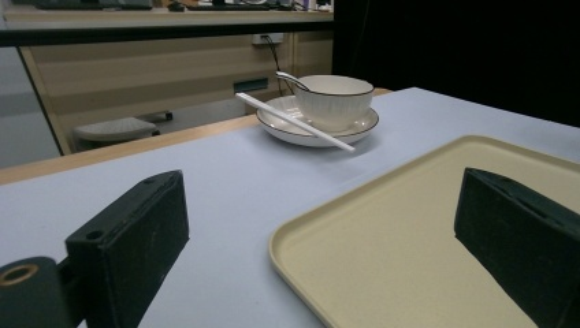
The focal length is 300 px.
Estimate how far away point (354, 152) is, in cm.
39.6
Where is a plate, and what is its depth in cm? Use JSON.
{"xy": [345, 137], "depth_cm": 37.2}
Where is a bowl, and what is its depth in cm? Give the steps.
Pixel: (335, 100)
Endpoints: (297, 103), (370, 103)
Apparent size = 370 − 297 = 73 px
Physical size ≈ 9.9 cm
Depth = focal length × physical size ÷ apparent size = 300 × 9.9 ÷ 73 = 40.7 cm
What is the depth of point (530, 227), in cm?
6.7
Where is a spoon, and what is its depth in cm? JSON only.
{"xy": [282, 75], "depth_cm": 41.0}
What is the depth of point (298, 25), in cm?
128.8
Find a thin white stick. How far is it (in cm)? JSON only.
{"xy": [290, 119], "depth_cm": 39.0}
